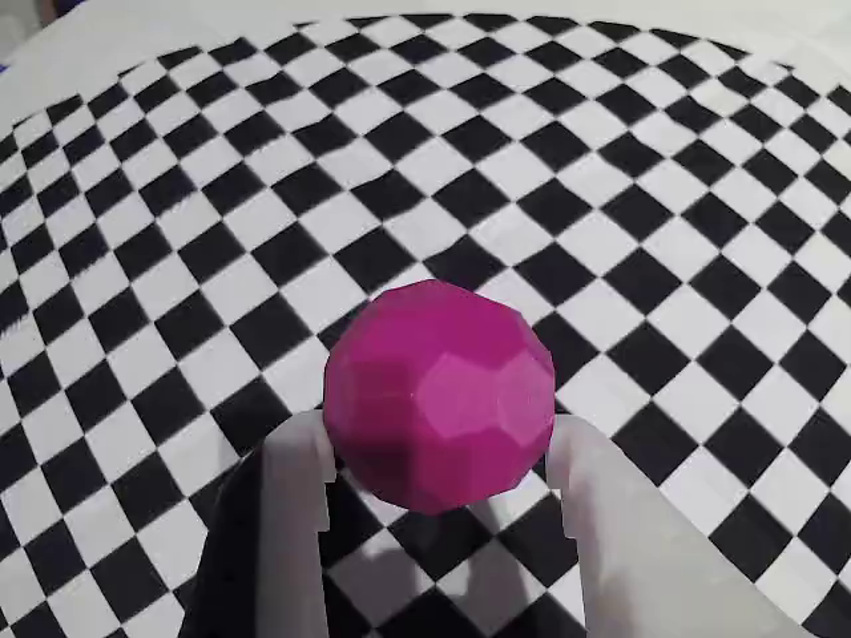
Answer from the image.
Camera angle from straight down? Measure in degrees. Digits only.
33
